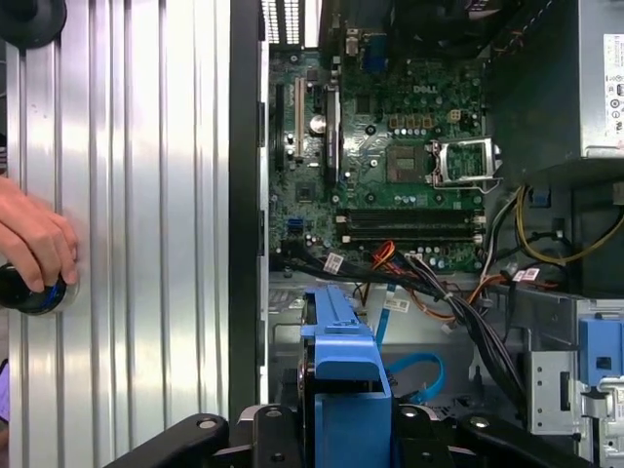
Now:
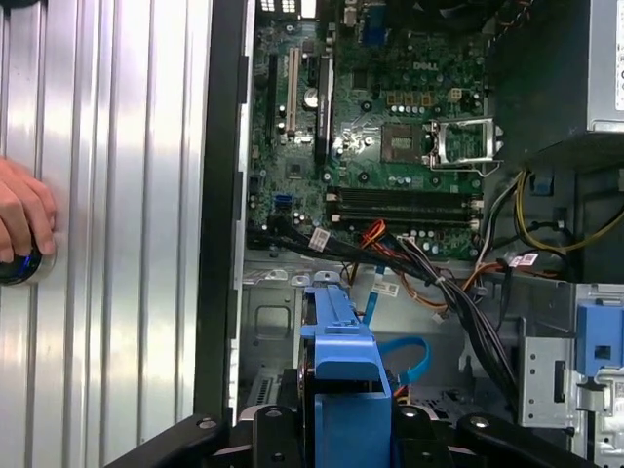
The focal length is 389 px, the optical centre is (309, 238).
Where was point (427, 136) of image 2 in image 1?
[429, 156]
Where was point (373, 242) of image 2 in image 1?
[384, 262]
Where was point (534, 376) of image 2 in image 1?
[541, 388]
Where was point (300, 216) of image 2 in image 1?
[312, 238]
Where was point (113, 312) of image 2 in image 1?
[136, 335]
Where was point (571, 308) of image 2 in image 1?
[573, 322]
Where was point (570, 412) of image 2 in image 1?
[576, 419]
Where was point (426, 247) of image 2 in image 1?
[433, 262]
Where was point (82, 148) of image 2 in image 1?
[99, 181]
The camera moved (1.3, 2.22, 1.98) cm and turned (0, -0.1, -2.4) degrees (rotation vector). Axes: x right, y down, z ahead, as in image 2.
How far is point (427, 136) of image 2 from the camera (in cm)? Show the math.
Match in image 1: (429, 156)
Lens distortion: small
With the camera's turn undone = (429, 156) rotated by (0, 0.1, 2.4) degrees = (433, 161)
Disparity in y = 161 - 136 = 25 px
Pixels from centre = 161 - 238 = -77 px
Depth = (focal length * move down - pixels from centre * move ahead) / disparity = (389 * 2.22 - (-77) * 1.98) / 25 = (863.58 - (-152.46)) / 25 = 1016.04 / 25 = 40.6 cm
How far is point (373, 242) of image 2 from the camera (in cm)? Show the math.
Match in image 1: (384, 262)
Lens distortion: small
With the camera's turn undone = (384, 262) rotated by (0, 0.1, 2.4) degrees = (384, 265)
Disparity in y = 265 - 242 = 23 px
Pixels from centre = 265 - 238 = 27 px
Depth = (focal length * move down - pixels from centre * move ahead) / disparity = (389 * 2.22 - 27 * 1.98) / 23 = (863.58 - 53.46) / 23 = 810.12 / 23 = 35.2 cm
